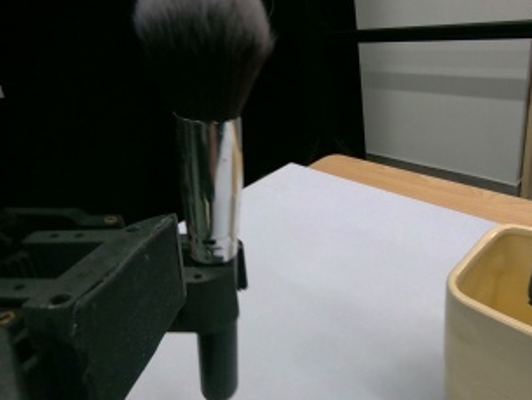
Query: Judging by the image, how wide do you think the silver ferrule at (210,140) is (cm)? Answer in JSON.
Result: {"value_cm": 1.8}
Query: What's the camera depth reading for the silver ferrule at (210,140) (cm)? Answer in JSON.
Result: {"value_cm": 11.0}
